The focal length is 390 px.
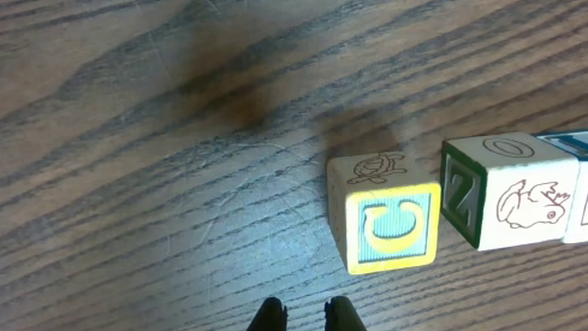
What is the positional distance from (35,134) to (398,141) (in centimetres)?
12.3

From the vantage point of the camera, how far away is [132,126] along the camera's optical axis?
130mm

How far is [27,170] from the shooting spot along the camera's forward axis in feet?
0.43

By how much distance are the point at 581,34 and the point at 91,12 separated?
16.2 centimetres

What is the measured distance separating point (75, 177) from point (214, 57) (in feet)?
0.21

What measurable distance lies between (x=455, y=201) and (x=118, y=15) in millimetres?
126

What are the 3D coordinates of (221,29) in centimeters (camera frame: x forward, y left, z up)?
(12.3, 2.2, 4.2)

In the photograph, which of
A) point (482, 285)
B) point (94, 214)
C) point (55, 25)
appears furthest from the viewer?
point (482, 285)

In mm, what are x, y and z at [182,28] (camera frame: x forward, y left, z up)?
(122, 34, 42)

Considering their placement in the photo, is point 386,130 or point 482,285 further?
point 482,285

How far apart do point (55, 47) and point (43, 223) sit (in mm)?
62

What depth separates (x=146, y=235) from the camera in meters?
0.14

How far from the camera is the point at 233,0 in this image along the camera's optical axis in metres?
0.12

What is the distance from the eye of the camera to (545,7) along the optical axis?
131 millimetres

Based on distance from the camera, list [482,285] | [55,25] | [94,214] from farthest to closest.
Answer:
[482,285] → [94,214] → [55,25]

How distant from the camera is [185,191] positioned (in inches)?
5.53

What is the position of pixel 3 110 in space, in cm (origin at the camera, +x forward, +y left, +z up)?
(12.4, 9.2, 1.7)

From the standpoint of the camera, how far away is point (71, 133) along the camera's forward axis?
0.424ft

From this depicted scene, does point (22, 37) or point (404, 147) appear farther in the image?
point (404, 147)

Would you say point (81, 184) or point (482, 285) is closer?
point (81, 184)

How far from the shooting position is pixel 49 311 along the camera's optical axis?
5.99 inches

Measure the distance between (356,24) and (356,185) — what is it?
5.2 cm

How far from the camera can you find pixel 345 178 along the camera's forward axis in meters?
0.12
